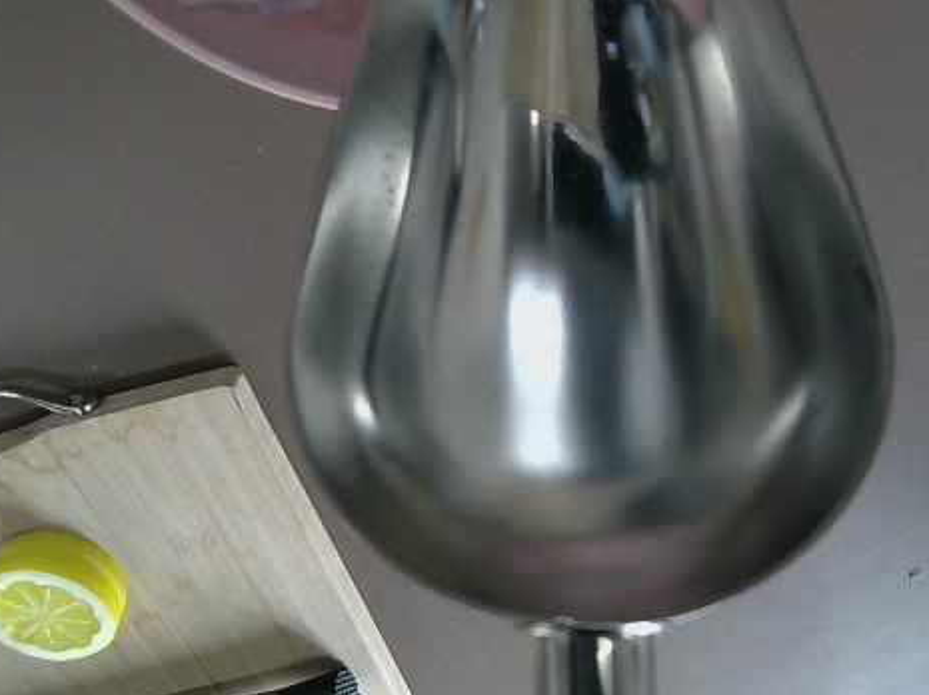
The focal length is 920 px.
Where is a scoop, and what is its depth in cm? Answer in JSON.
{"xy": [590, 334], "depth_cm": 11.1}
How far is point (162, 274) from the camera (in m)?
0.354
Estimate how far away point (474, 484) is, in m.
0.116
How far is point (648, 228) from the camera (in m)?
0.112
